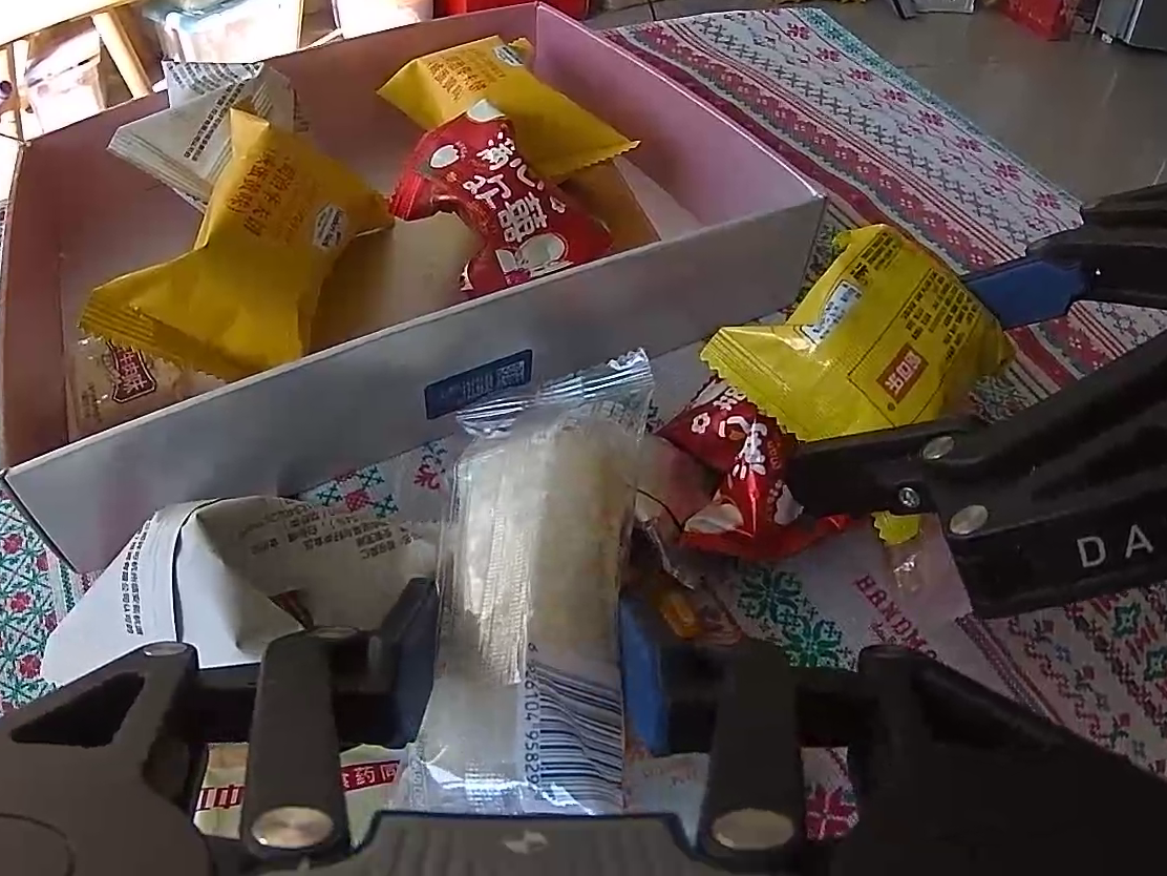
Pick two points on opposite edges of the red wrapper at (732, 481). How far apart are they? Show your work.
Physical span ≈ 4.5 cm
Endpoints: (684, 409), (782, 557)
Span in pixels = sqrt((782 - 684)^2 + (557 - 409)^2) = 178 px
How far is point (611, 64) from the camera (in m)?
0.309
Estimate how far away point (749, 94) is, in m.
0.378
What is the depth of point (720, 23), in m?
0.439
